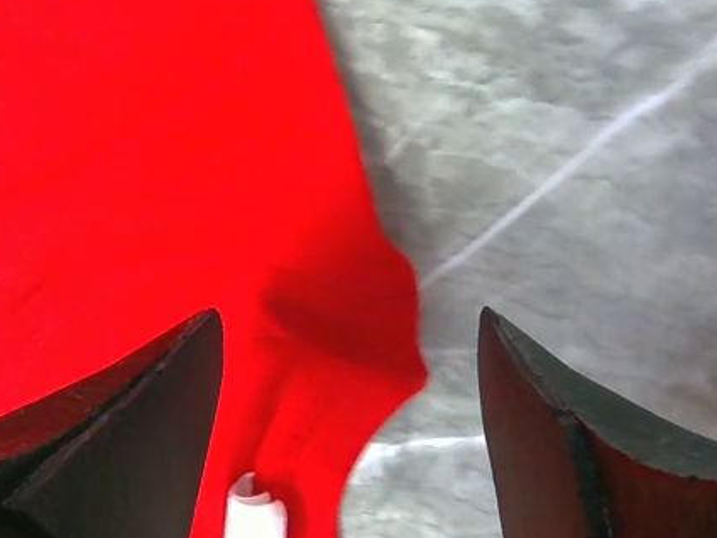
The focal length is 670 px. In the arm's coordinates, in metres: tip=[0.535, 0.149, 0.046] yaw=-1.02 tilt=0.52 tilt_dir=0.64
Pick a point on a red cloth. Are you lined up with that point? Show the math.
Red cloth: pixel (83, 136)
Where the gripper would land: (354, 284)
Offset right in the picture ~ -0.065 m
Offset up in the picture ~ 0.038 m
Picture right, in the arm's axes = (cos(yaw), sin(yaw)) = (cos(-1.02), sin(-1.02)) = (0.523, -0.852)
Picture up, in the arm's axes = (-sin(yaw), cos(yaw)) = (0.852, 0.523)
Move = offset right * picture right + offset up * picture up = -0.065 * (0.523, -0.852) + 0.038 * (0.852, 0.523) = (-0.002, 0.075) m
Target = tip + move = (0.535, 0.149) + (-0.002, 0.075) = (0.533, 0.224) m
Length of the move = sqrt((-0.002)**2 + 0.075**2) = 0.075 m
Lined up (within 0.02 m)? 0.075 >= 0.02, so no
